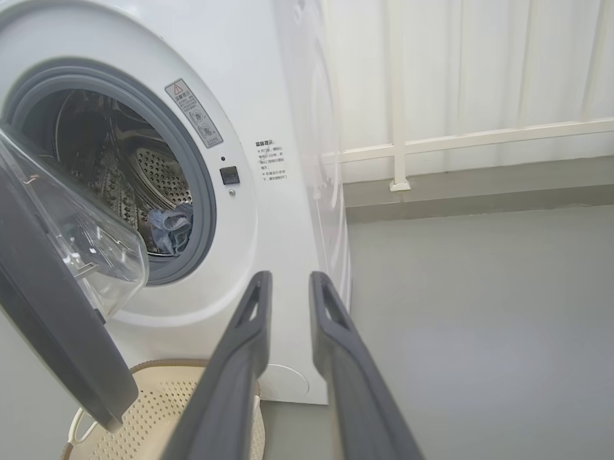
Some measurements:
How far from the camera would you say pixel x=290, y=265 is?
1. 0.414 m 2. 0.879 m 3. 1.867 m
1.
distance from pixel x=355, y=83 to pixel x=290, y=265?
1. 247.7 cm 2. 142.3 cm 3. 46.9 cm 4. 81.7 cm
4.
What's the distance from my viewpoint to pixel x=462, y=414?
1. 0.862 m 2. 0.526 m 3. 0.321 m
2.
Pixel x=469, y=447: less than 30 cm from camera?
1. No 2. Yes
1.
